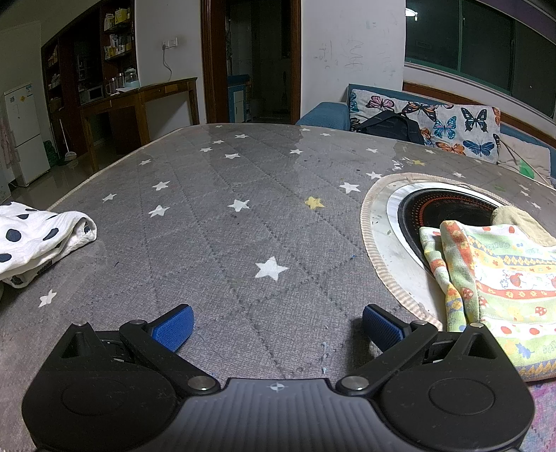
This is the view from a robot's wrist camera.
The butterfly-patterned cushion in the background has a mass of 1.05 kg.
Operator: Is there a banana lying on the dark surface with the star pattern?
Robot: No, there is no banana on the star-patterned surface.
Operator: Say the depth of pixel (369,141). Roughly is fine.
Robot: 47cm
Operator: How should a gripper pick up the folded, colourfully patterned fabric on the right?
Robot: Pinch a raised fold of the fabric gently between the fingertips and lift it slowly.
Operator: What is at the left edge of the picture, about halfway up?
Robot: White cloth with black spots
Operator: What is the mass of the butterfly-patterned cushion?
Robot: The butterfly-patterned cushion has a mass of 1.05 kg.
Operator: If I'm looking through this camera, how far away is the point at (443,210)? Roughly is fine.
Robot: 26cm
